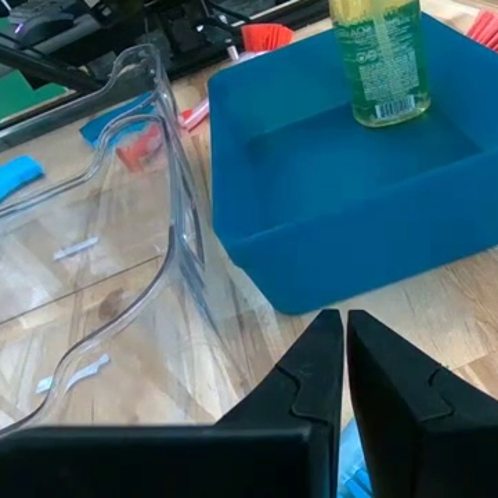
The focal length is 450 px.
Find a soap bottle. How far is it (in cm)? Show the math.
Pixel: (378, 35)
Endpoints: (345, 64), (424, 55)
Apparent span = √((424 − 345)² + (64 − 55)²) = 80 px
Real span ≈ 6.1 cm
Distance from the camera = focal length × real span / apparent span = 450 × 6.1 / 80 = 34.3 cm
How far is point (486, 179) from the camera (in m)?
0.21
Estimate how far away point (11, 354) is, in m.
0.30
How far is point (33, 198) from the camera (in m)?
0.46
